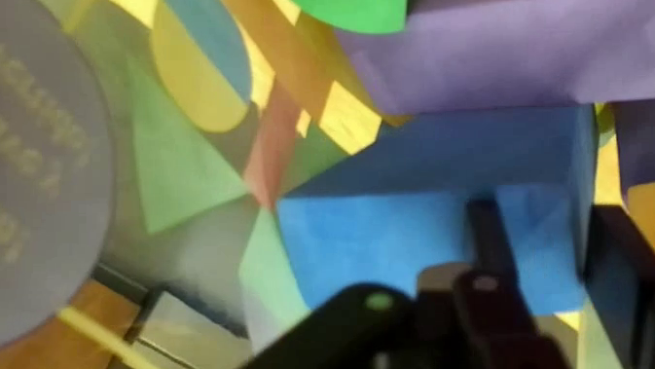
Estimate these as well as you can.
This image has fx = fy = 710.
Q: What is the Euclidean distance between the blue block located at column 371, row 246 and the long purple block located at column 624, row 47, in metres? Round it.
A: 0.08 metres
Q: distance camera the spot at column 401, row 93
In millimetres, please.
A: 198 millimetres
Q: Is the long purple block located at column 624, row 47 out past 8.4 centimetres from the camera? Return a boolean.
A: True
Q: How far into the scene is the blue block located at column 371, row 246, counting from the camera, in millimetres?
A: 171 millimetres
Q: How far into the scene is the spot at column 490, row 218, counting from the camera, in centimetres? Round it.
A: 15 centimetres
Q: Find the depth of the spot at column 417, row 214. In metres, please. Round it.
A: 0.16 metres
